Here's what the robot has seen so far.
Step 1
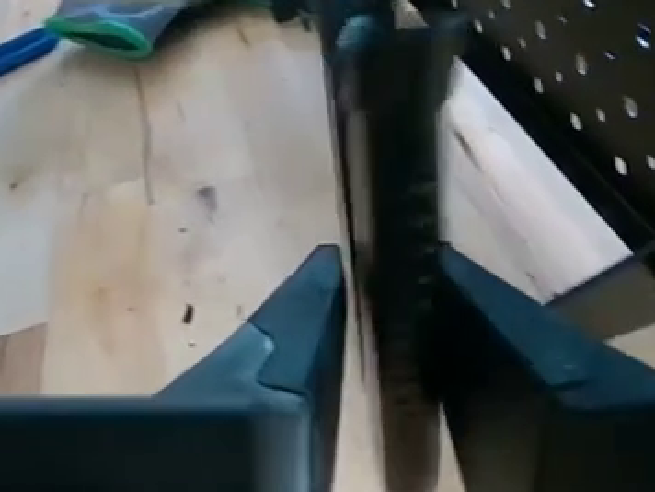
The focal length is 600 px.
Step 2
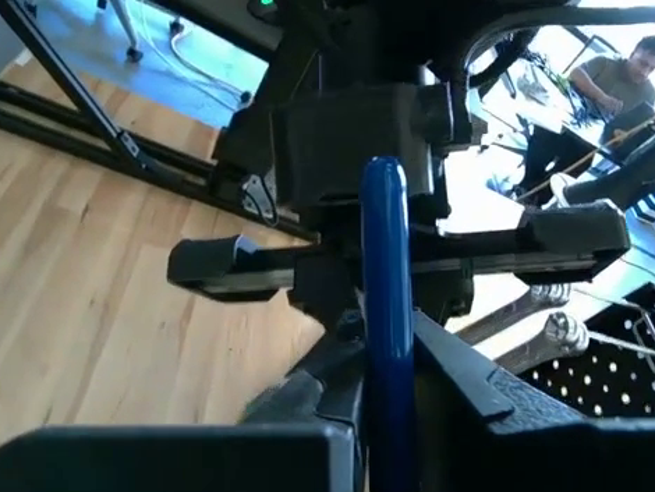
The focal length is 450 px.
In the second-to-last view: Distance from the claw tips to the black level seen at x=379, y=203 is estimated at four centimetres.
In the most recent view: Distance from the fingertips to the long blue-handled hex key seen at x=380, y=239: three centimetres.
